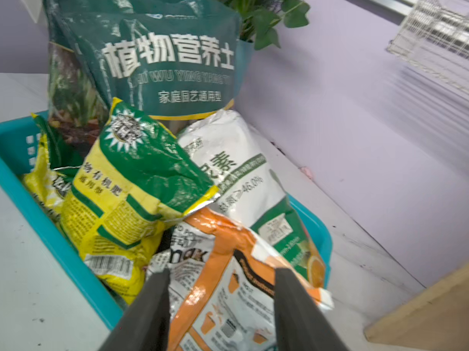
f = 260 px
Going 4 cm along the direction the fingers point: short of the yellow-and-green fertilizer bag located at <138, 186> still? yes
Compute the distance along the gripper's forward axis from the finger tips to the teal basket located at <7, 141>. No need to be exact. 17 cm
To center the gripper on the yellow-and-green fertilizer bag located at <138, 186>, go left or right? left
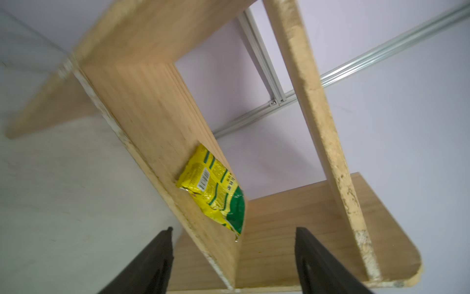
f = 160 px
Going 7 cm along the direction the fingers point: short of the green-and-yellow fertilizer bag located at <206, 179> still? yes
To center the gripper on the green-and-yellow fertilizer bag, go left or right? left
